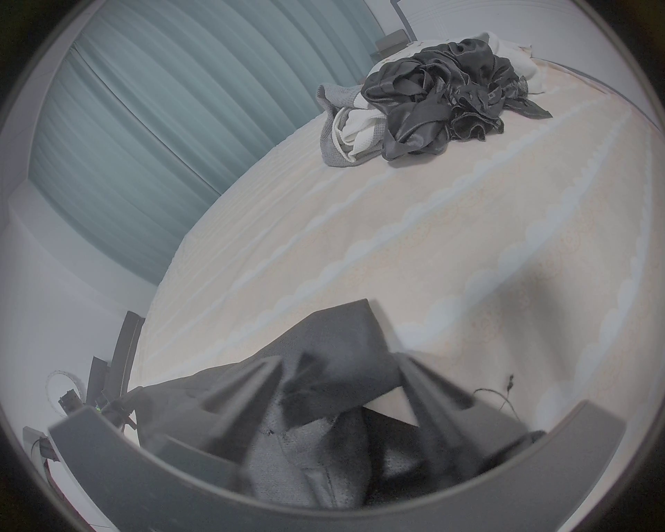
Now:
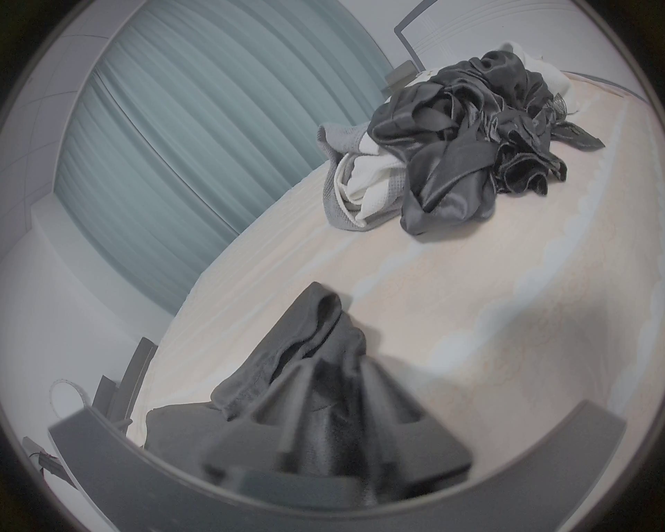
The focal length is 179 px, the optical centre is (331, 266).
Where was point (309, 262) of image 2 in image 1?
[310, 191]
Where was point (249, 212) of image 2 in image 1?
[231, 172]
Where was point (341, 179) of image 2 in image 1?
[338, 126]
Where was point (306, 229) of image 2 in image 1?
[301, 172]
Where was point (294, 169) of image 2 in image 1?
[277, 127]
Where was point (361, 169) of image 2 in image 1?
[354, 119]
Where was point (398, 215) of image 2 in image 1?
[379, 152]
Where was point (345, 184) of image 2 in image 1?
[341, 130]
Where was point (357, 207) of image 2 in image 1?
[350, 147]
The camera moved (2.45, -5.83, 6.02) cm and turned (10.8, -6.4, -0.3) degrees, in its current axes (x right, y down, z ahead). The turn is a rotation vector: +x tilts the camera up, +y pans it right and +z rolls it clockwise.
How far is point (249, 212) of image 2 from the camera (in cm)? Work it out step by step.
In image 1: (231, 172)
Lens distortion: too large to triangulate
Depth ~ 130.2 cm
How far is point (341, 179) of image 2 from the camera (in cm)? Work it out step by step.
In image 1: (338, 126)
Lens distortion: too large to triangulate
Depth ~ 18.4 cm
